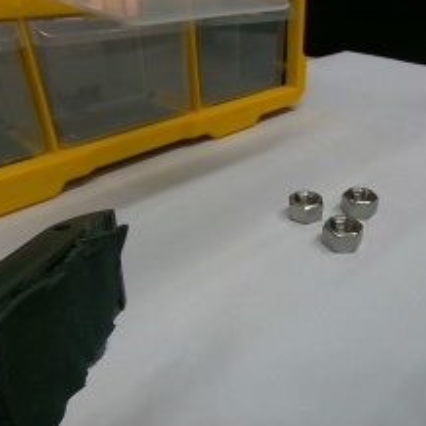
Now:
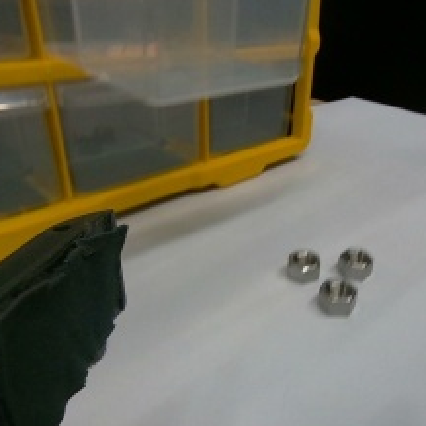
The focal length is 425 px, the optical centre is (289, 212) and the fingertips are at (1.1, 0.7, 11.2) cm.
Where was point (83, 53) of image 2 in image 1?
out of view
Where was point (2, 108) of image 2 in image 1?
out of view
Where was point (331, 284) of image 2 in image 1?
[335, 220]
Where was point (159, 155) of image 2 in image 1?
[148, 108]
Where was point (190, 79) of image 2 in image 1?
[174, 5]
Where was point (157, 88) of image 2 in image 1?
[137, 13]
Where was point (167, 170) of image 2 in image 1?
[157, 121]
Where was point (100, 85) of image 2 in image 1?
[76, 19]
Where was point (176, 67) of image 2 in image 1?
out of view
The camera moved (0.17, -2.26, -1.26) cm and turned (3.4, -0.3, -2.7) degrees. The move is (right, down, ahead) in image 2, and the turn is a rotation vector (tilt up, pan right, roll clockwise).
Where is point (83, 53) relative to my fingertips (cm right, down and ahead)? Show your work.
Match in image 1: out of view, so can't triangulate
Depth ≈ 23.0 cm
Right of the camera ≈ -11.3 cm
Down from the camera ≈ -8.7 cm
From the fingertips = (right, down, depth) − fingertips = (-11.3, -8.7, 23.0) − (1.1, 0.7, 11.2) = (-12.4, -9.4, 11.8) cm
Would the fingertips close on that exact spot? no
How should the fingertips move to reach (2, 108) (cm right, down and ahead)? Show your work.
Match in image 1: out of view, so can't triangulate
Depth ≈ 23.9 cm
Right of the camera ≈ -16.3 cm
Down from the camera ≈ -5.9 cm
From the fingertips = (right, down, depth) − fingertips = (-16.3, -5.9, 23.9) − (1.1, 0.7, 11.2) = (-17.4, -6.6, 12.7) cm
Would the fingertips close on that exact spot? no
